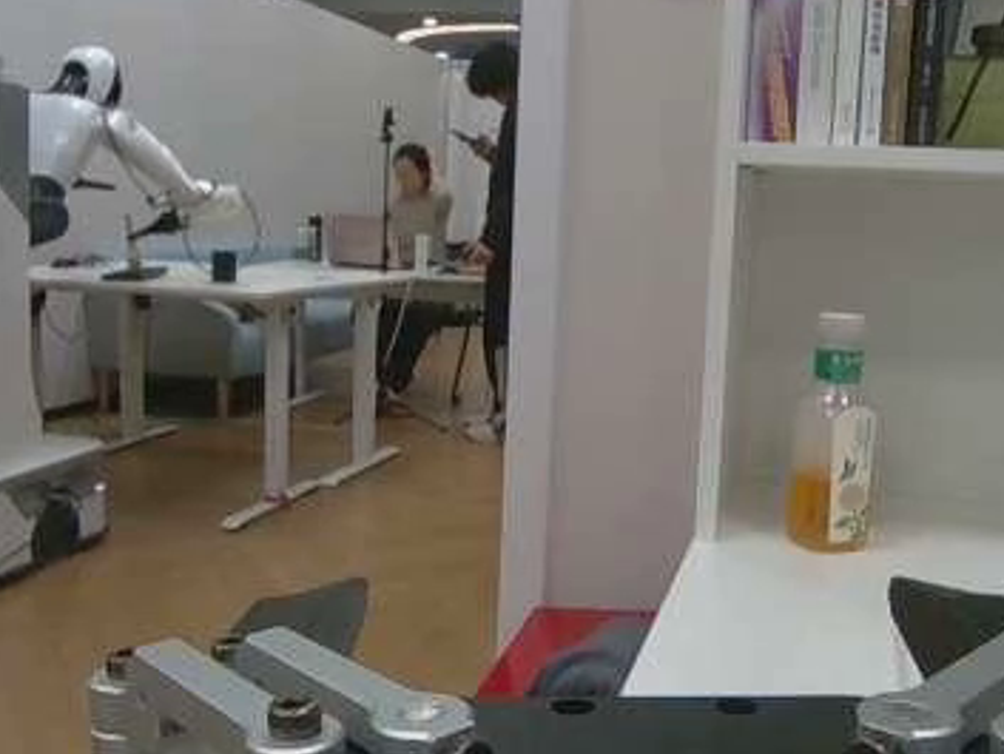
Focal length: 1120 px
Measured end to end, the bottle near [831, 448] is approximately 20.2 cm.
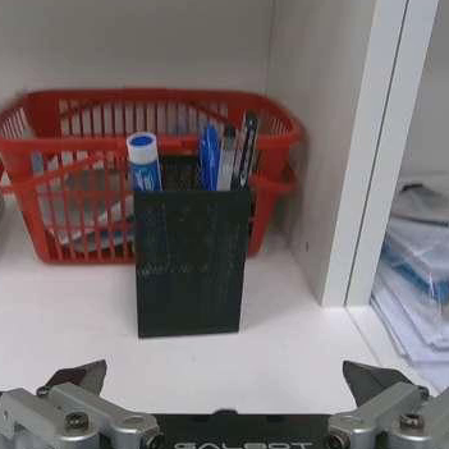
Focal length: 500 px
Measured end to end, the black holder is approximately 12.6 cm.
